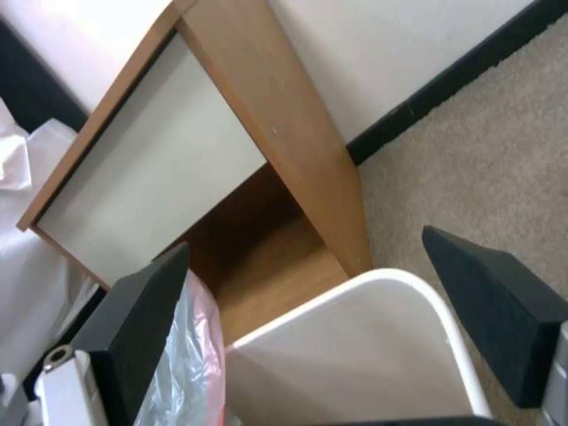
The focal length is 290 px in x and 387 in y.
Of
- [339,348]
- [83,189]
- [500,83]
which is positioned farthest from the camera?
[500,83]

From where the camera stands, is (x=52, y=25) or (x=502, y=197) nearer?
(x=502, y=197)

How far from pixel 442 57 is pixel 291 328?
23.34 inches

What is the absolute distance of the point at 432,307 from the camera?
144 millimetres

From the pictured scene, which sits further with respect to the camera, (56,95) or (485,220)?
(56,95)

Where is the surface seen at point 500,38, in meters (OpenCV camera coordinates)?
(0.427, -0.261, 0.564)

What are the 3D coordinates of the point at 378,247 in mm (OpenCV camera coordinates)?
(183, 49, 558)

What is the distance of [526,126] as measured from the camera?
1.581 ft

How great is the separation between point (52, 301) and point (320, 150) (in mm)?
503

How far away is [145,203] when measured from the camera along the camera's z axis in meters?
0.407

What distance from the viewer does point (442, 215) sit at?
50.4 cm

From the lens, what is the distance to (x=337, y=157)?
0.602 meters

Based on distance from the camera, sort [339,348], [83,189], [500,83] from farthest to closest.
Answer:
[500,83] > [83,189] > [339,348]

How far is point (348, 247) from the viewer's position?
1.533 feet

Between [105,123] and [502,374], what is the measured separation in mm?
386

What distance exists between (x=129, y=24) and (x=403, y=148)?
0.624 meters

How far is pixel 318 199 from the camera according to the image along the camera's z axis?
428mm

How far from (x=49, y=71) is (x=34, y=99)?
66 millimetres

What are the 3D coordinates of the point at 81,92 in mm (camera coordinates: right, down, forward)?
(-484, -218, 683)

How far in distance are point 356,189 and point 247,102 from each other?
1.240ft

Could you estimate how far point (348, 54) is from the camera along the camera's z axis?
1.981ft

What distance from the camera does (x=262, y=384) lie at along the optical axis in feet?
0.783

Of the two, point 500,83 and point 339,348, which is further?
point 500,83
